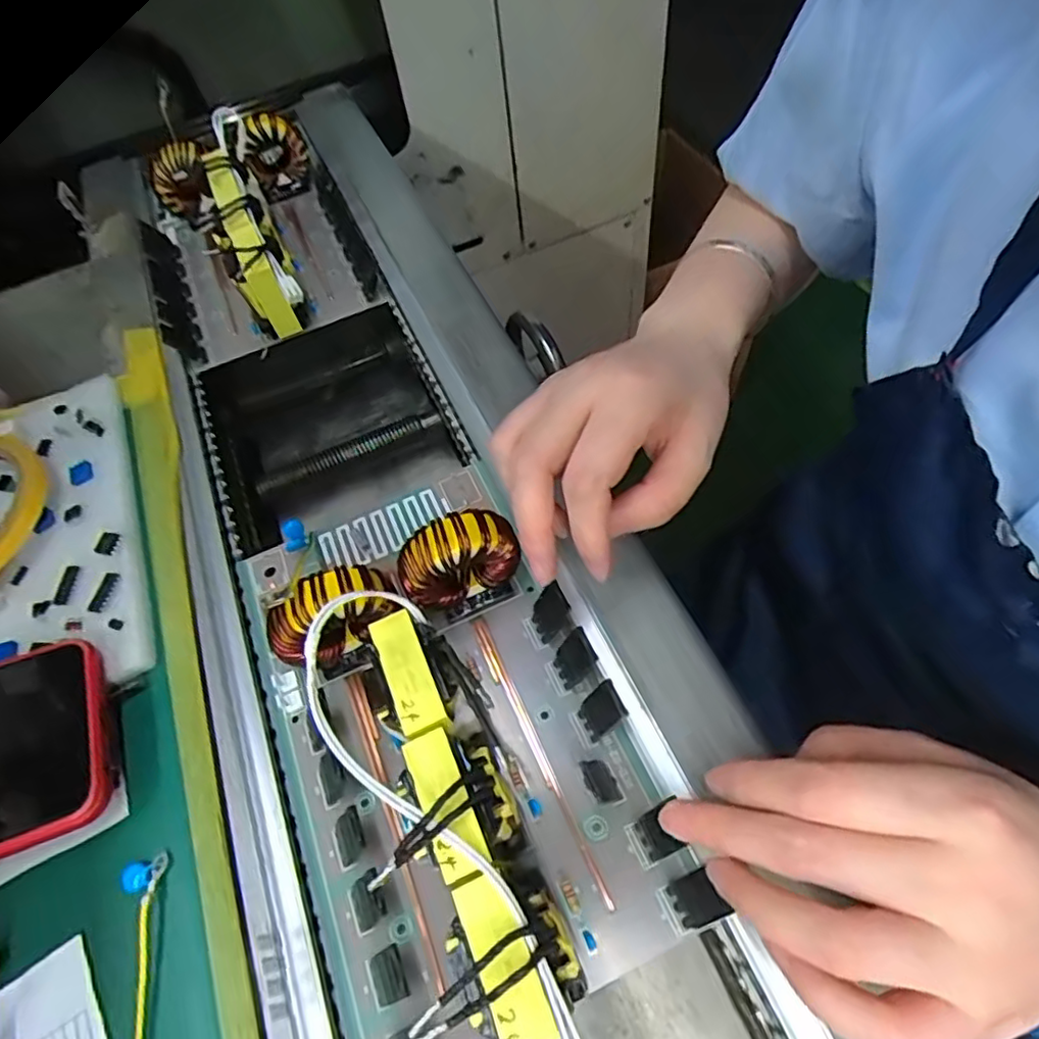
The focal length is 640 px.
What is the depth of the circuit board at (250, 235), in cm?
40.3
